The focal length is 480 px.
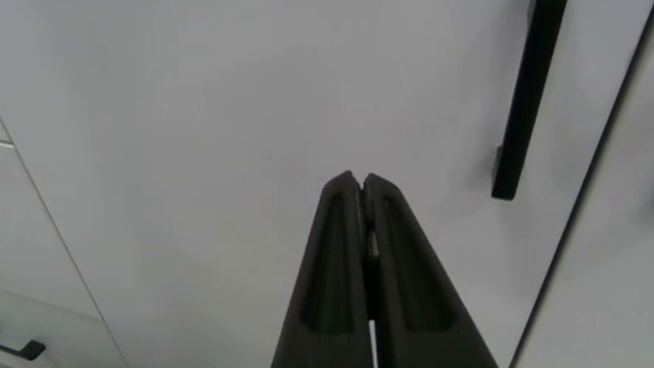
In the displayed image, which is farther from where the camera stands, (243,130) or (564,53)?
(243,130)

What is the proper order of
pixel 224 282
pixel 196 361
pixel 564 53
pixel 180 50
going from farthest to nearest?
pixel 196 361
pixel 224 282
pixel 180 50
pixel 564 53

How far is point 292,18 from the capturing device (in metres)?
0.213

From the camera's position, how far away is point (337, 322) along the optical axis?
77 mm

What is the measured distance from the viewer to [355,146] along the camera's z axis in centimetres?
24.3

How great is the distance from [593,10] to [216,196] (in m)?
0.223

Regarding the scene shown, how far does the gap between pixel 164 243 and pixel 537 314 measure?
261mm

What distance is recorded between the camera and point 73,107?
0.993ft

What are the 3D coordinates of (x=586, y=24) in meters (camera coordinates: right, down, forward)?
(0.096, -0.059, 0.176)

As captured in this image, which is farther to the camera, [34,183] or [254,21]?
[34,183]

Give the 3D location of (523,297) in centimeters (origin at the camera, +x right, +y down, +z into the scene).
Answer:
(11.2, 6.5, 26.5)

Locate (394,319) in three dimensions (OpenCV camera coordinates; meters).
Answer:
(0.011, 0.022, 0.077)

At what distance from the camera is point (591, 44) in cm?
17.9

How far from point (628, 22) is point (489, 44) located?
48 mm

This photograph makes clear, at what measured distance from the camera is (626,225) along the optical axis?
221mm

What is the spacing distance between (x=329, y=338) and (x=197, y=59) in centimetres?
20.4

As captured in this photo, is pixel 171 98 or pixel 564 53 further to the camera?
pixel 171 98

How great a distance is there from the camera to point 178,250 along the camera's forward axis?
1.165 feet

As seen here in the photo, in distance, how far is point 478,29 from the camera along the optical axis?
0.189 metres

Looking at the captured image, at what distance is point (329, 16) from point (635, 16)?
0.116 meters

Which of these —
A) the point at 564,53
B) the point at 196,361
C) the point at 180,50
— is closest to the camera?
the point at 564,53

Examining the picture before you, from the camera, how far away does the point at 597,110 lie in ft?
0.632

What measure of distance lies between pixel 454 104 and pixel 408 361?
0.159m
